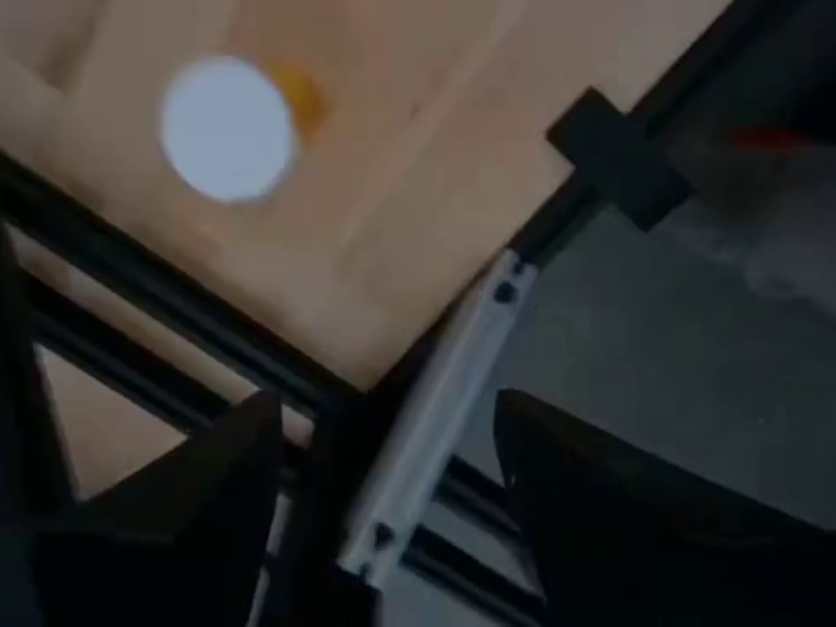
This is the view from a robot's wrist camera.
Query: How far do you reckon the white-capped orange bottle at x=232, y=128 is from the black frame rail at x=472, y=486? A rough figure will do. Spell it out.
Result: nine inches
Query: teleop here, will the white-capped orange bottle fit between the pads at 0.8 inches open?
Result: nope
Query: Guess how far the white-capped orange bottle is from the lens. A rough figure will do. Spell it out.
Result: seven inches
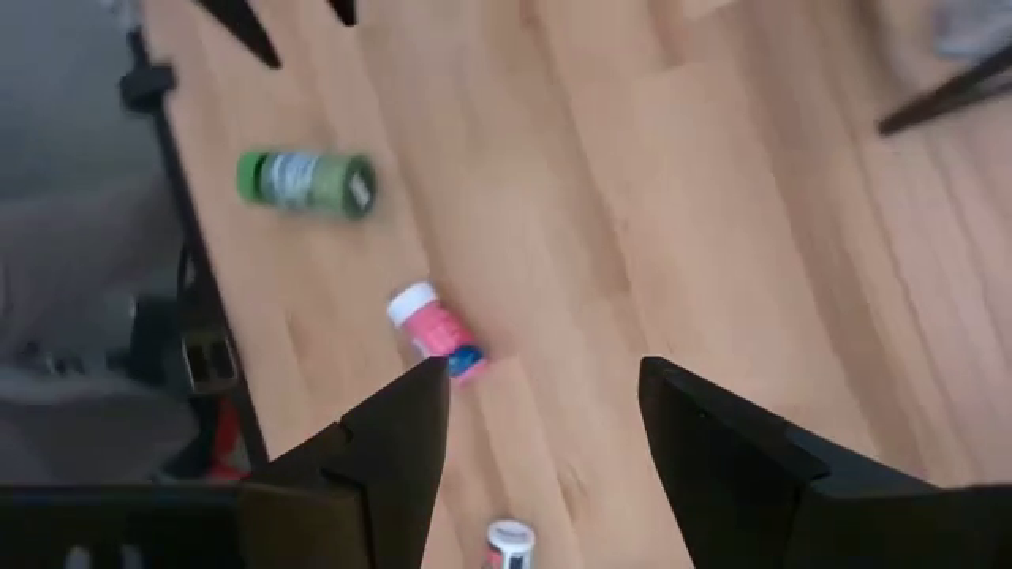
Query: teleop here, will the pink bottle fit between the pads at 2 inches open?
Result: yep
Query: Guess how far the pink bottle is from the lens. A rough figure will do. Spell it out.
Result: fourteen inches
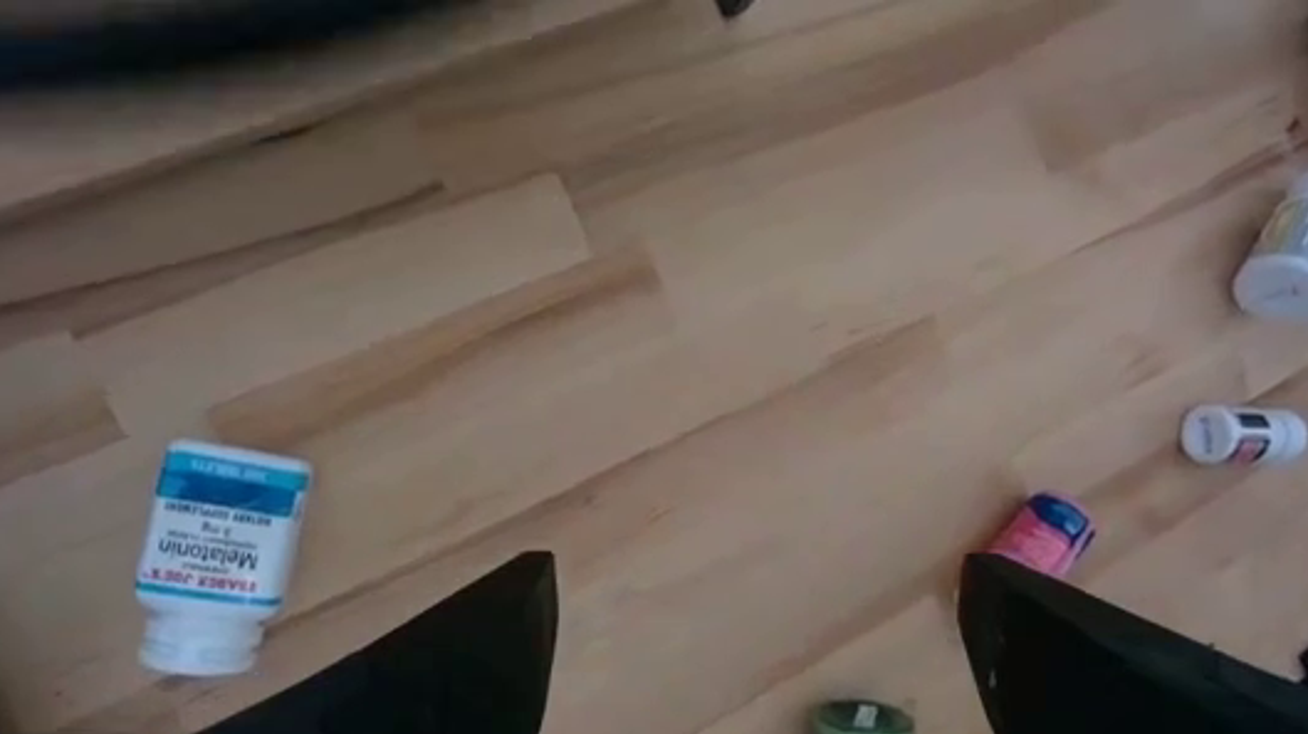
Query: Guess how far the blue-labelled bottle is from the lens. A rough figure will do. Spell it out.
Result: eleven inches
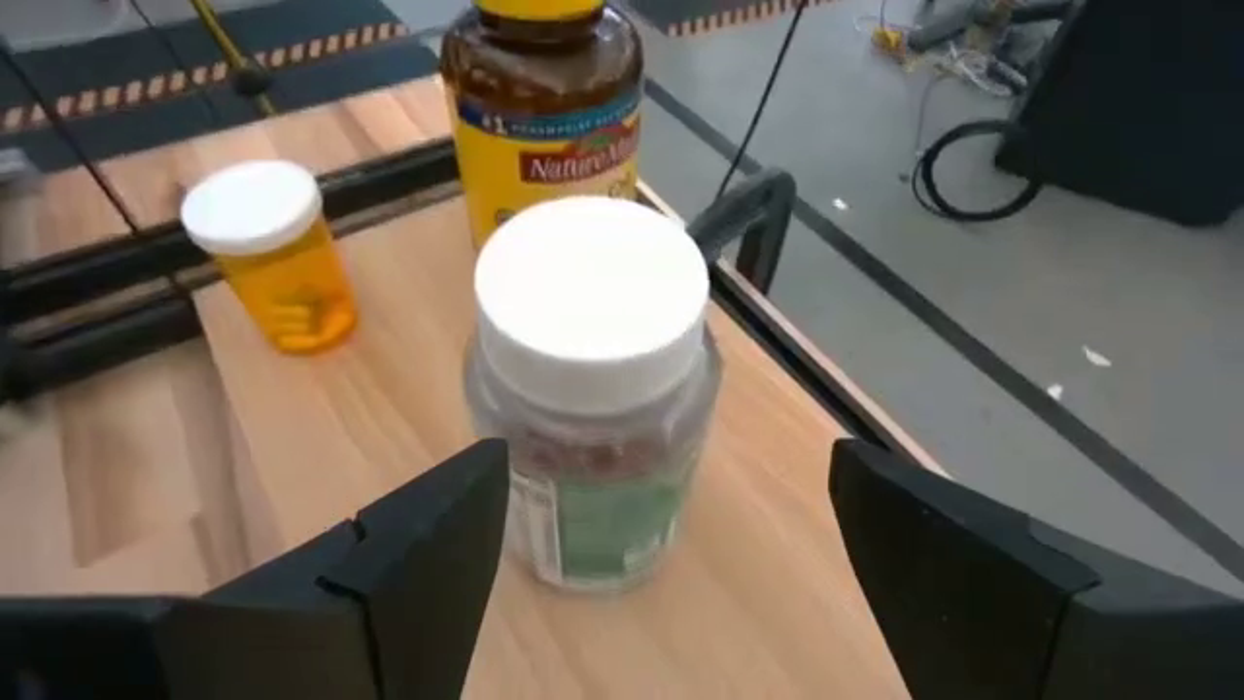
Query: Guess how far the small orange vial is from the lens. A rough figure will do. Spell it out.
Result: nine inches
